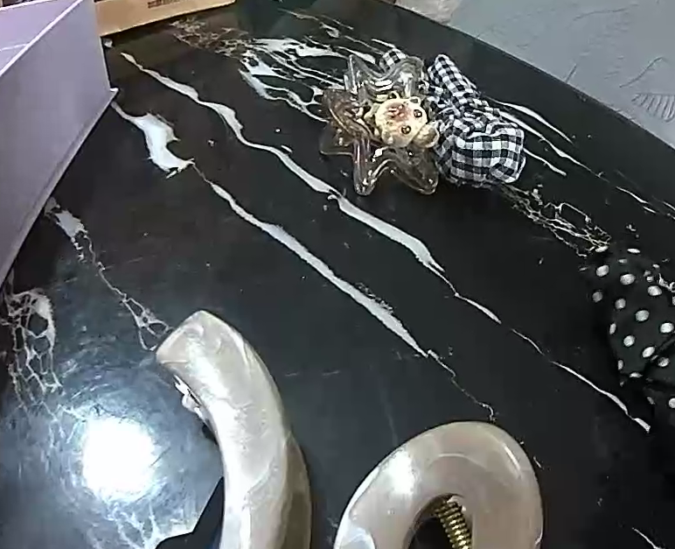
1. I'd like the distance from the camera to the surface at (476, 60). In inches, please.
It's roughly 11.2 inches from the lens.
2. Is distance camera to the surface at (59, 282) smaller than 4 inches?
no
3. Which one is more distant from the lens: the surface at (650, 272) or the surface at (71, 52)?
The surface at (71, 52) is the more distant one.
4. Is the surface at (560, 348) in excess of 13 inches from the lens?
no
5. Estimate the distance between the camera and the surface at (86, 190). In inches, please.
Maybe 7.7 inches.
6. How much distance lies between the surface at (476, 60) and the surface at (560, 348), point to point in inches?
Straight line: 7.7 inches.
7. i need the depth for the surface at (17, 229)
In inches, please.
About 6.7 inches from the camera.
